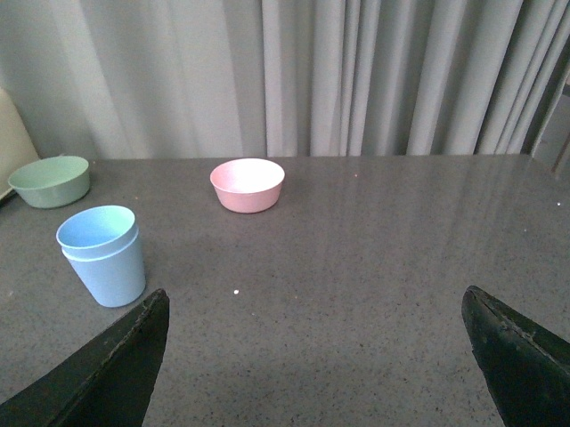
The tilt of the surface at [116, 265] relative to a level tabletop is 84°.
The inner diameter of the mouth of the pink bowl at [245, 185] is 12 centimetres.
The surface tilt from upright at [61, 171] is 48°.
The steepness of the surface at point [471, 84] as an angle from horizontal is 86°.
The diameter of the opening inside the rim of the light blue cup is 7 centimetres.
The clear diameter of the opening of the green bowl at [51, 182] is 11 centimetres.
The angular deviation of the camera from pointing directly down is 57°.
